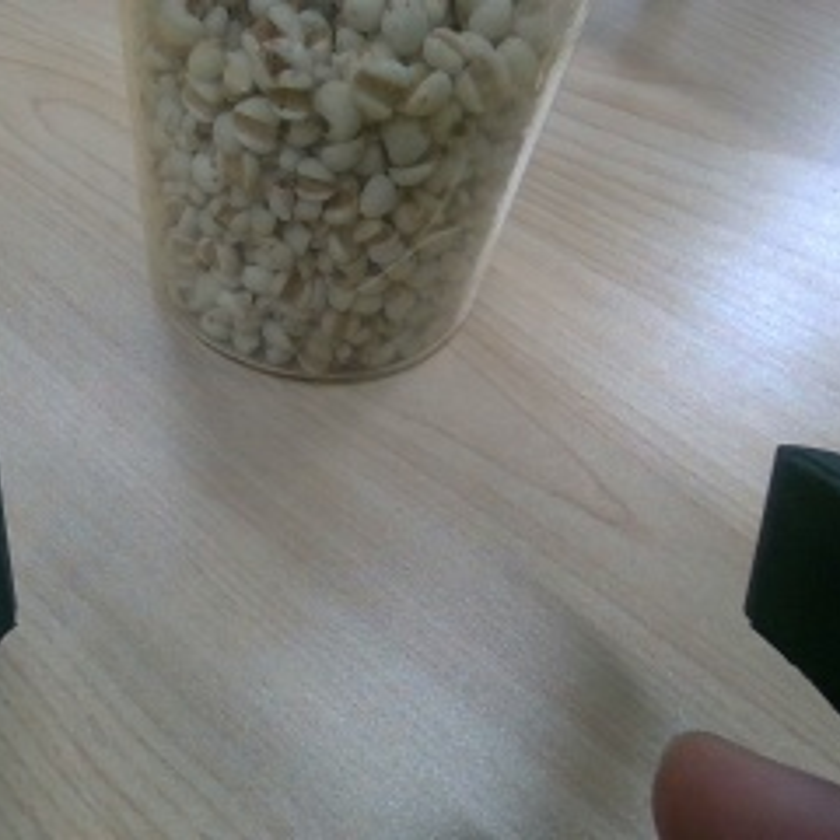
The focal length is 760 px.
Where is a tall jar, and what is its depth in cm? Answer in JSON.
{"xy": [344, 113], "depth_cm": 10.1}
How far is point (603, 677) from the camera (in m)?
0.120
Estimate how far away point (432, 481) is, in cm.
13.7
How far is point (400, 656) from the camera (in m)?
0.119
